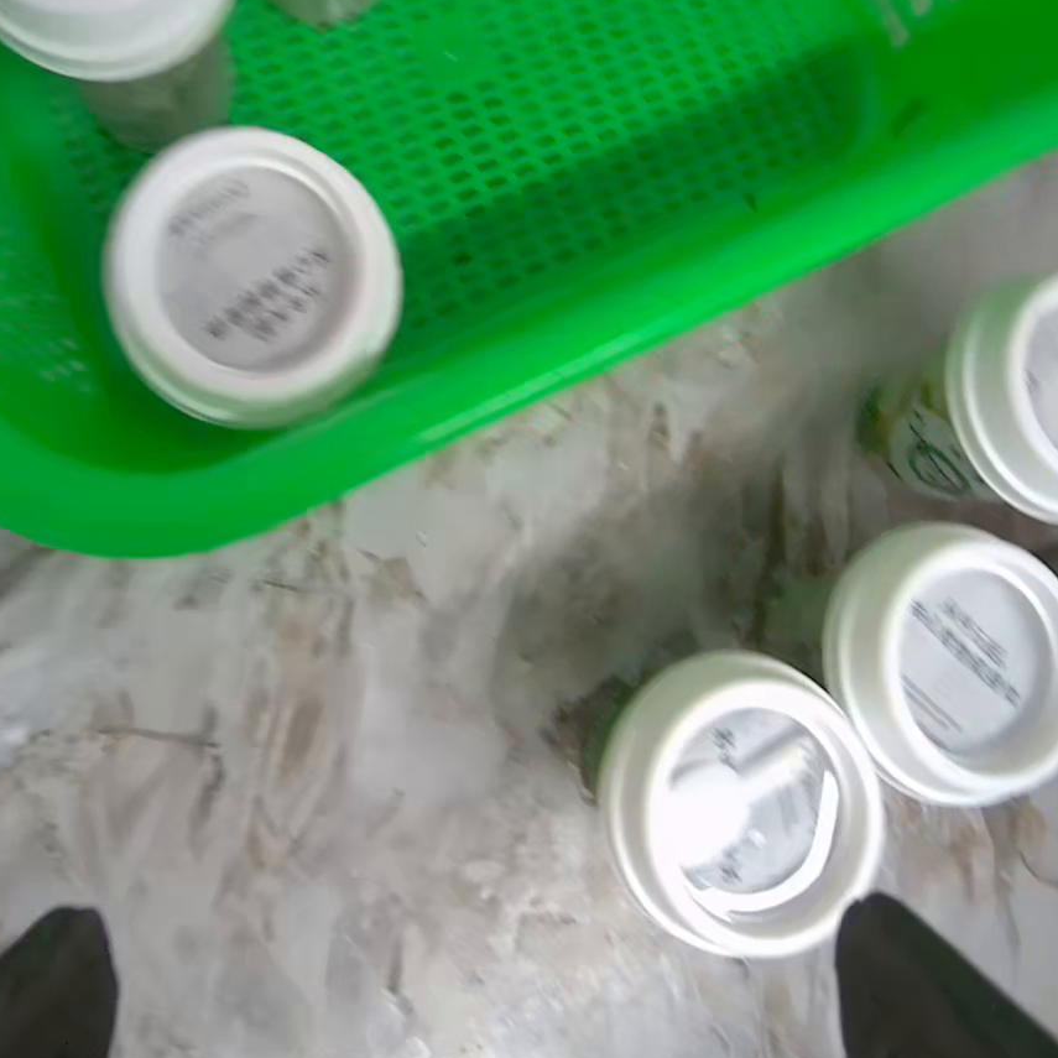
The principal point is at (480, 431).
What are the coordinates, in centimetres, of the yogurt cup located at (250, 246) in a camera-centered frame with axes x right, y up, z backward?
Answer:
[-5.6, 5.2, -21.2]
